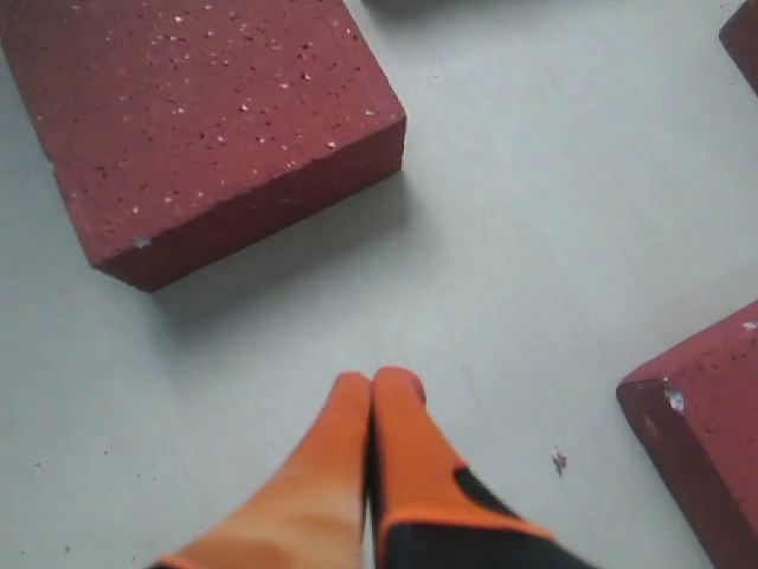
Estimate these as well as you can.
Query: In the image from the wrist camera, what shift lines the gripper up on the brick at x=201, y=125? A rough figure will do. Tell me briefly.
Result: That's 0.06 m left and 0.04 m up.
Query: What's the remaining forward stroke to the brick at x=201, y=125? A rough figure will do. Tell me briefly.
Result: The brick at x=201, y=125: 0.10 m.
